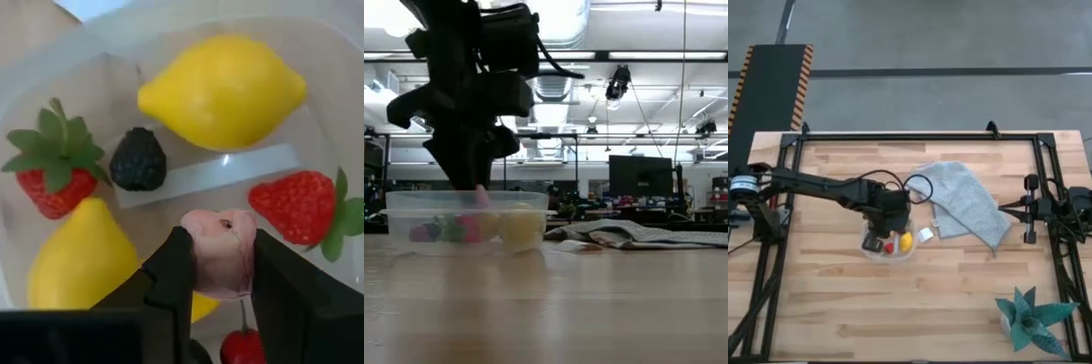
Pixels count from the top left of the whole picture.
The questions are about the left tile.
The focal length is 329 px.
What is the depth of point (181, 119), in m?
0.13
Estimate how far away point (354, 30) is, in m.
0.19
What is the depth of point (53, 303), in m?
0.12
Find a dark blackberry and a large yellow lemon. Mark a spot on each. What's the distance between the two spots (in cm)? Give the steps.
Dark blackberry: pixel (138, 160), depth ≈ 13.6 cm
Large yellow lemon: pixel (223, 91), depth ≈ 12.5 cm
Difference across the image ≈ 4.3 cm
Depth difference = 13.6 − 12.5 = 1.1 cm
Total distance = √(difference across the image² + depth difference²) = √(4.3² + 1.1²) = 4.4 cm
